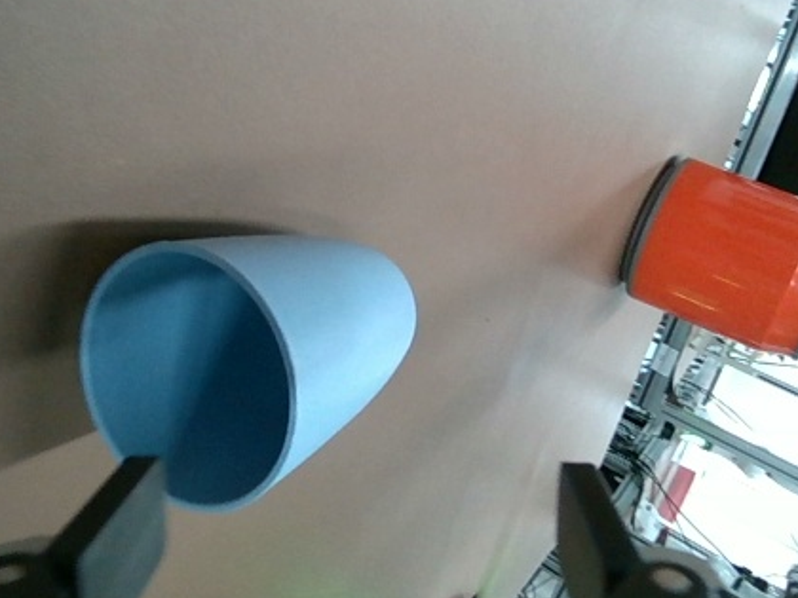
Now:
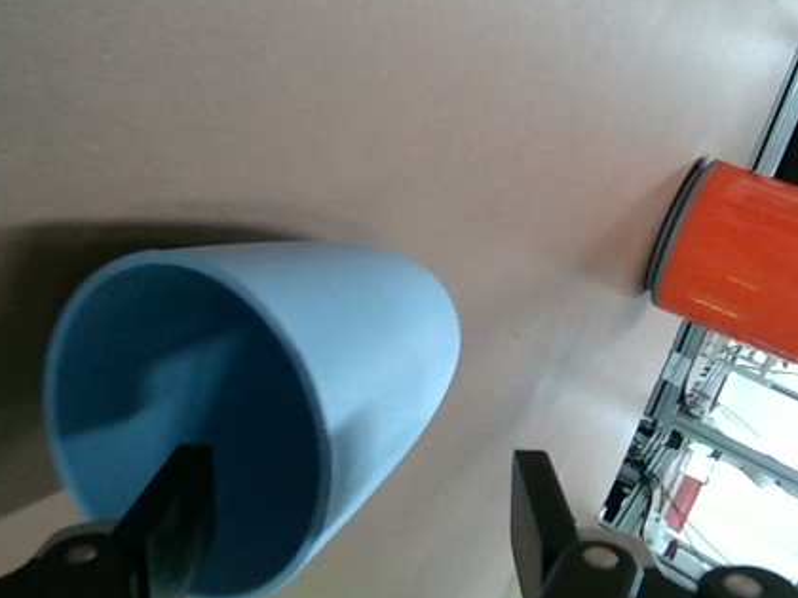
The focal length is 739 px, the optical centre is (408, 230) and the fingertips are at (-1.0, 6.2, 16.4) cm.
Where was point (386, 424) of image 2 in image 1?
[343, 393]
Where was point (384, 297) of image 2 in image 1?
[349, 285]
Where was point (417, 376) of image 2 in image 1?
[372, 354]
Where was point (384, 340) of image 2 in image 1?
[347, 322]
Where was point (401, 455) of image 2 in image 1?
[354, 420]
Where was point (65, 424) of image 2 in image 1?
[98, 383]
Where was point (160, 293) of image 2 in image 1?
[171, 274]
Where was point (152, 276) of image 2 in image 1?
[165, 262]
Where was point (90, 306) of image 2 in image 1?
[115, 287]
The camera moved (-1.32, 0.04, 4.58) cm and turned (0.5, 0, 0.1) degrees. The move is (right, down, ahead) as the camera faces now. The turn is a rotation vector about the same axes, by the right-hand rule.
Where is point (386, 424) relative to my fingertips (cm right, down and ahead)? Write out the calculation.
Same point in image 1: (343, 393)
Lens distortion: small
Without the rotation = (343, 393) rotated by (-0.5, 0, -0.1) degrees = (343, 400)
Parallax in x = 343 − 386 = -43 px
Pixels from centre = 343 − 408 = -65 px
Depth = (focal length × move right − pixels from centre × move ahead) ÷ parallax = (739 × (-1.32) − (-65) × 4.58) ÷ (-43) = (-975.48 − (-297.7)) ÷ (-43) = -677.78 ÷ (-43) = 15.8 cm
Right of the camera = (x − centre x) × depth ÷ focal length = (386 − 408) × 15.8 ÷ 739 = -0.5 cm
Down from the camera = (y − centre y) × depth ÷ focal length = (424 − 230) × 15.8 ÷ 739 = 4.1 cm
From the fingertips = (right, down, depth) − fingertips = (-0.5, 4.1, 15.8) − (-1.0, 6.2, 16.4) = (0.5, -2.1, -0.6) cm
Between the fingers? no
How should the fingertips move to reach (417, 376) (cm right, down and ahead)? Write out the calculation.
Same point in image 1: (372, 354)
Lens distortion: small
Without the rotation = (372, 354) rotated by (-0.5, 0, -0.1) degrees = (372, 361)
Parallax in x = 372 − 417 = -45 px
Pixels from centre = 372 − 408 = -36 px
Depth = (focal length × move right − pixels from centre × move ahead) ÷ parallax = (739 × (-1.32) − (-36) × 4.58) ÷ (-45) = (-975.48 − (-164.88)) ÷ (-45) = -810.6 ÷ (-45) = 18.0 cm
Right of the camera = (x − centre x) × depth ÷ focal length = (417 − 408) × 18.0 ÷ 739 = 0.2 cm
Down from the camera = (y − centre y) × depth ÷ focal length = (376 − 230) × 18.0 ÷ 739 = 3.6 cm
From the fingertips = (right, down, depth) − fingertips = (0.2, 3.6, 18.0) − (-1.0, 6.2, 16.4) = (1.2, -2.6, 1.6) cm
Between the fingers? no
